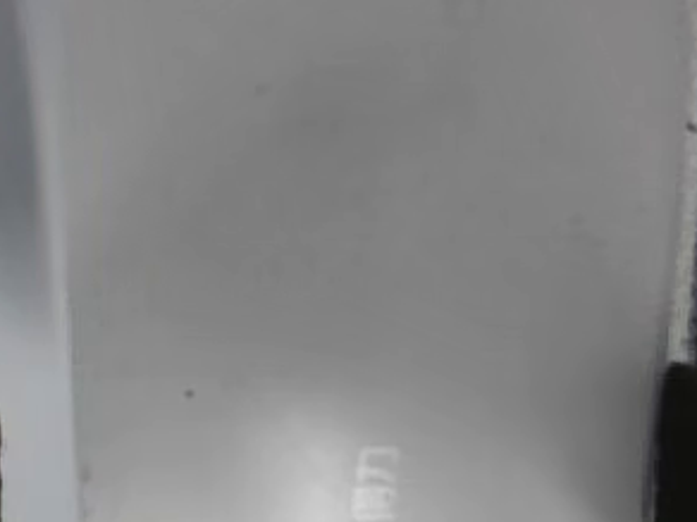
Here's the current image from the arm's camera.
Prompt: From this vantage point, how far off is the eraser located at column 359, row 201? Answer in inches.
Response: about 4.8 in

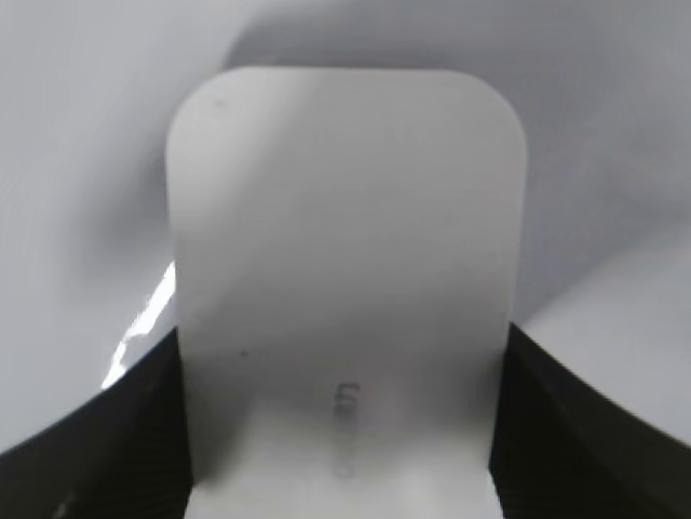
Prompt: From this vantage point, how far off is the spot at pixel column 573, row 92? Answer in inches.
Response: about 5.0 in

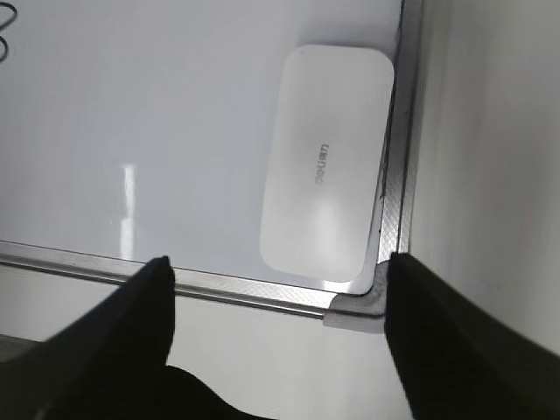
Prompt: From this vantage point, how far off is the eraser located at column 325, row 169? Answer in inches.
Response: about 9.7 in

